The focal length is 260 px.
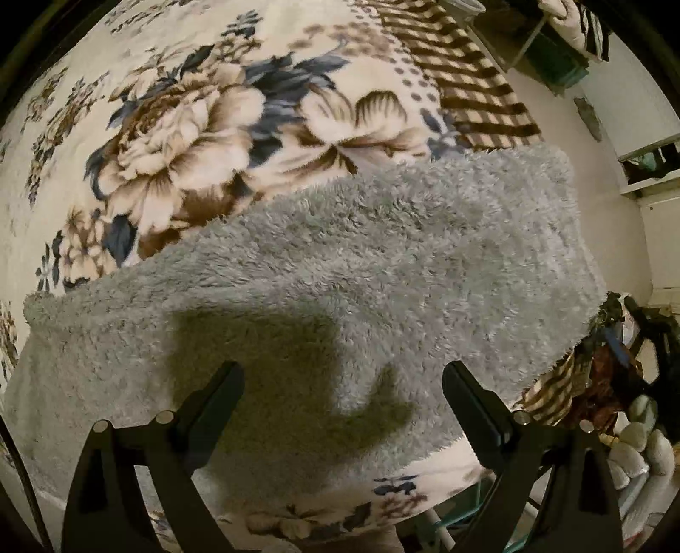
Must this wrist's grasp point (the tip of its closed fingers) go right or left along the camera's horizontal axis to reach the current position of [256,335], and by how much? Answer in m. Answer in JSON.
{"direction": "left", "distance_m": 0.056}

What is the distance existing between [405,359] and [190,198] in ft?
0.681

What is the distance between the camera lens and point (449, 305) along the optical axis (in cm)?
18.1

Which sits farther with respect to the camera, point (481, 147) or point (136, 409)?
point (481, 147)

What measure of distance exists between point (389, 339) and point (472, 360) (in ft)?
0.245

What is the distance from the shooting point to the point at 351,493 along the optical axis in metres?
0.217

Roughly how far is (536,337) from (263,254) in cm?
24.0

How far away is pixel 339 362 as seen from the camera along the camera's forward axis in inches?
6.77

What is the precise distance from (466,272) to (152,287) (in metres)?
0.235

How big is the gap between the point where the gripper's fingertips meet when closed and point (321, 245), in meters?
0.073

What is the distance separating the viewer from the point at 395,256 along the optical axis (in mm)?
174

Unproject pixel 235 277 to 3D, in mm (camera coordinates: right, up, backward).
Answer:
(-70, 7, -163)

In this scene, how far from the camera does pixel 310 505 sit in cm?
20.9

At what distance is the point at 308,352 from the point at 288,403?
4.1 cm

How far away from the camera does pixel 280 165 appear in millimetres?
184

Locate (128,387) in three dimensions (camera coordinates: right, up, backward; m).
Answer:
(-0.176, -0.082, -0.151)

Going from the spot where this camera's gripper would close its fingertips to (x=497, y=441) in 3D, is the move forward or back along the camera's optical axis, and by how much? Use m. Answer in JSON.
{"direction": "back", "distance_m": 0.069}

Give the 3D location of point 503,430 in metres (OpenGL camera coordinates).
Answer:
(0.052, -0.046, -0.062)

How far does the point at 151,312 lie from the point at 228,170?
125 millimetres

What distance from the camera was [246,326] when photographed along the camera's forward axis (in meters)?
0.164

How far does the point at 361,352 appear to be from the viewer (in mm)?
174

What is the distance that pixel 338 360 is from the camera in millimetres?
172

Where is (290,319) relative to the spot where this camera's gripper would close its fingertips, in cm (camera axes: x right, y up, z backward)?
(-3.3, 1.4, -3.7)
